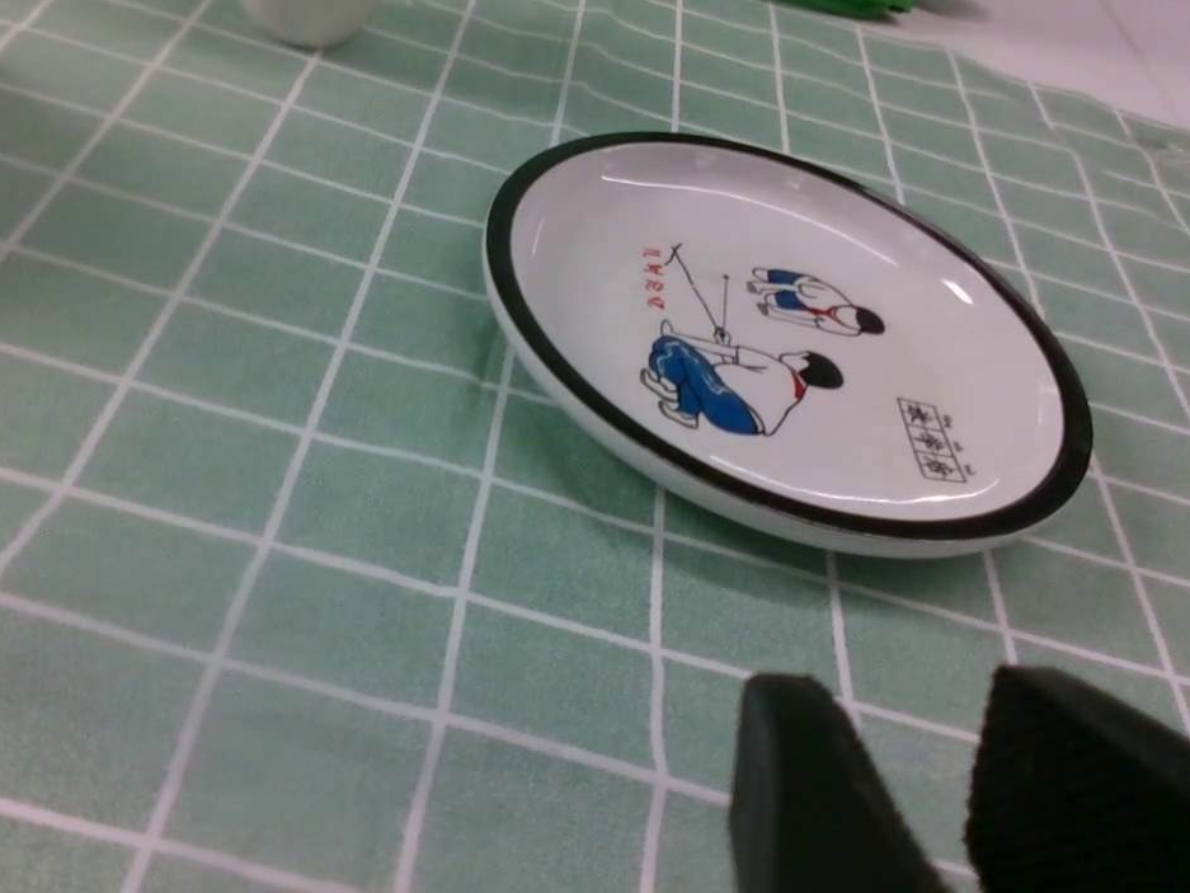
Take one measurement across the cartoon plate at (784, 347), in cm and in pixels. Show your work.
Actual size ≈ 18.6 cm
Edges: (493, 202), (1073, 493)
Apparent size = √((1073 - 493)² + (493 - 202)²) = 649 px
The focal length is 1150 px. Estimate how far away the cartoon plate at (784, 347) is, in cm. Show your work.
Distance from the camera = focal length · actual size / apparent size = 1150 · 18.6 / 649 = 33.0 cm
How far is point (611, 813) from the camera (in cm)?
24.0
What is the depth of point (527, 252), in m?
0.348
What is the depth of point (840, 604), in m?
0.300
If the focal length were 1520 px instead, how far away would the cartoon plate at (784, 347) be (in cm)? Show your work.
Distance from the camera = focal length · actual size / apparent size = 1520 · 18.6 / 649 = 43.6 cm
